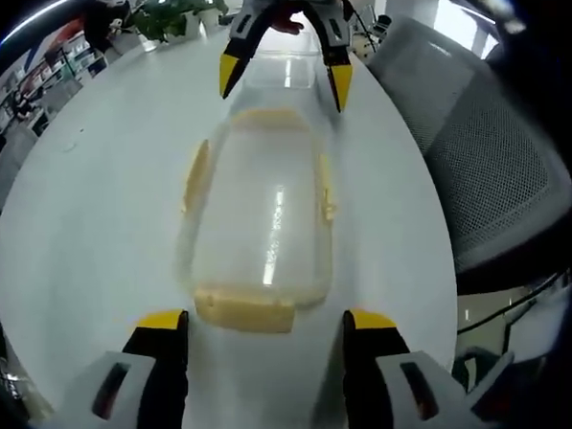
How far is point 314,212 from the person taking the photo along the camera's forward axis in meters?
0.16

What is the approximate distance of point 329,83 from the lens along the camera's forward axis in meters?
0.26

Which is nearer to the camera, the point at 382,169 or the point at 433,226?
the point at 433,226

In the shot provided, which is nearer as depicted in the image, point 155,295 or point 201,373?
point 201,373

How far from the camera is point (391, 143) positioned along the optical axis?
203 millimetres

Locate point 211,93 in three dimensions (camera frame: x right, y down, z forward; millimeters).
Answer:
(-106, -177, 244)

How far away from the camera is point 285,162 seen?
18.0cm

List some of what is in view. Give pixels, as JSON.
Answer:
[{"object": "white table", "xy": [89, 226]}, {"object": "grey mesh chair", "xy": [511, 177]}, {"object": "clear plastic container", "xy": [262, 226]}]

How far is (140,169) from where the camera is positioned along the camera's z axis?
177 millimetres

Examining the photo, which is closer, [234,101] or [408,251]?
[408,251]

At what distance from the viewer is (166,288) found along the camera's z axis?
4.92 inches

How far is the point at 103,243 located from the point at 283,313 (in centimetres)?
17.9

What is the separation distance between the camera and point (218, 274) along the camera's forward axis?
13.3 centimetres

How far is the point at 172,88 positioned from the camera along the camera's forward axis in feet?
0.87

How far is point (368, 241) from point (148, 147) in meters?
0.25

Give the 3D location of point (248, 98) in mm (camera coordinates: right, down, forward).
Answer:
(-47, -154, 234)

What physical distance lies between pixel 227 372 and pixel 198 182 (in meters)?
0.15

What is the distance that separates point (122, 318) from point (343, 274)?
0.592ft
